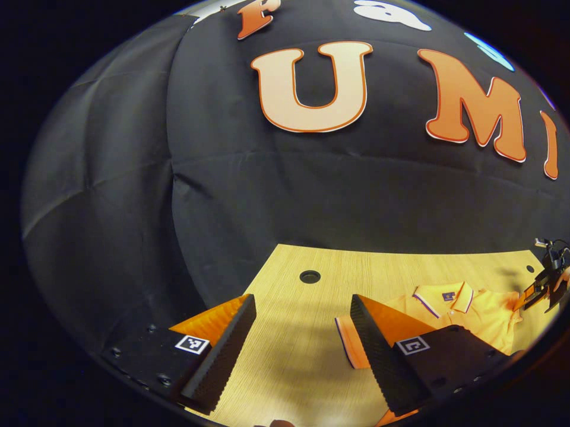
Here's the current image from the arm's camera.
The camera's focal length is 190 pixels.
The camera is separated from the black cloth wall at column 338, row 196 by 47.8 cm.
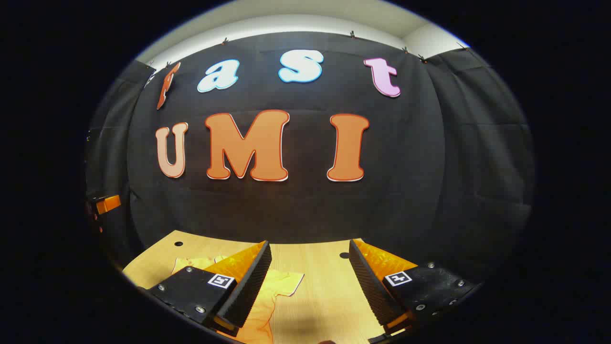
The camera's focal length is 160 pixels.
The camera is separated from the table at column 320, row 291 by 35.8 cm.
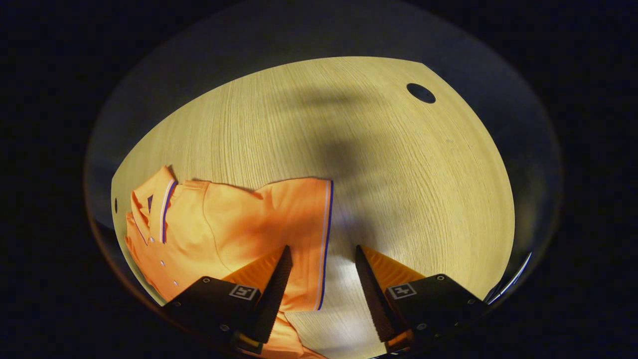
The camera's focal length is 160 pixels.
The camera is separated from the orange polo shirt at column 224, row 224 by 14.2 cm.
